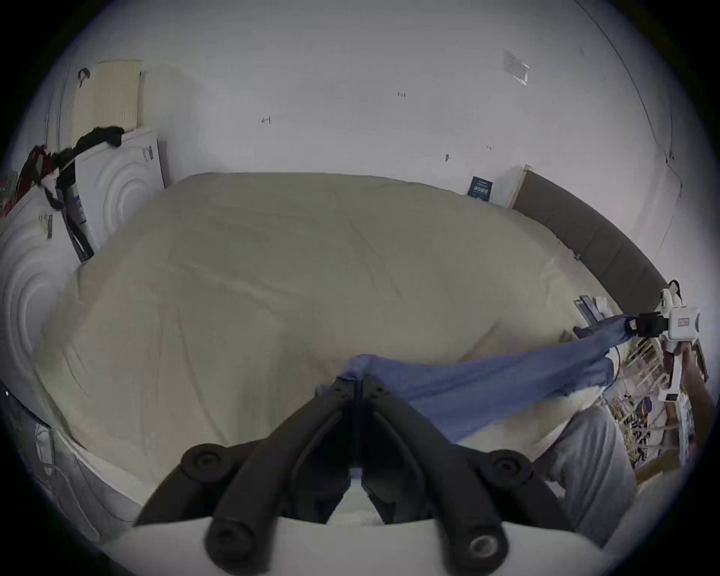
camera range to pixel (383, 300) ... 33.3 centimetres
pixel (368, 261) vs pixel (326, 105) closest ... Pixel (368, 261)
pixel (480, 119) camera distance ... 82.2 centimetres
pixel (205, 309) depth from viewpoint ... 26.0 centimetres
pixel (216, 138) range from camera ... 74.1 centimetres
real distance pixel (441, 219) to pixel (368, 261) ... 40.4 centimetres
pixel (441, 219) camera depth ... 65.4 centimetres
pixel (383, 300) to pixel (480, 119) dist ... 127.4 centimetres
